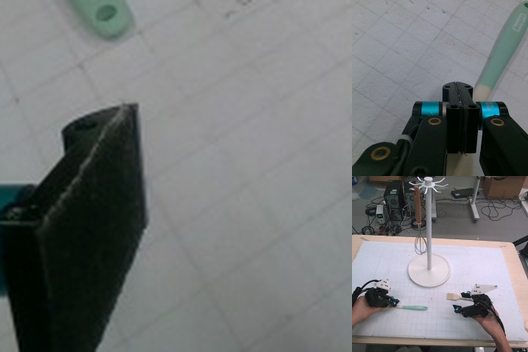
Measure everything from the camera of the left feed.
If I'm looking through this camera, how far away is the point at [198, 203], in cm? 16.8 cm
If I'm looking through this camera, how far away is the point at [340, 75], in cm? 17.6 cm
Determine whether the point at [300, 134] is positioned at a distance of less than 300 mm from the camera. Yes
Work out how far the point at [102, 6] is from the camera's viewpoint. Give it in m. 0.216 m
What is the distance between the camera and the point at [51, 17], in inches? 9.0 in
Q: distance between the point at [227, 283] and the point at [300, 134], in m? 0.049 m
